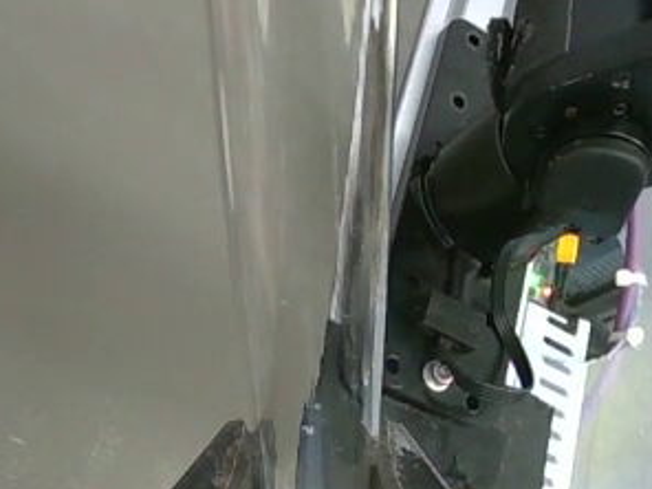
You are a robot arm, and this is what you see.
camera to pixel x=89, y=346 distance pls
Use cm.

~30.6 centimeters

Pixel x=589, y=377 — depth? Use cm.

~40.9 centimeters

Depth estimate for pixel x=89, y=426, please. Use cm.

~29.6 centimeters

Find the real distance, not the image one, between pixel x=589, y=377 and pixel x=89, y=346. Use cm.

~23.6 centimeters

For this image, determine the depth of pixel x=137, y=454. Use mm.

~300 millimeters

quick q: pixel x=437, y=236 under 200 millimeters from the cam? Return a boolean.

false

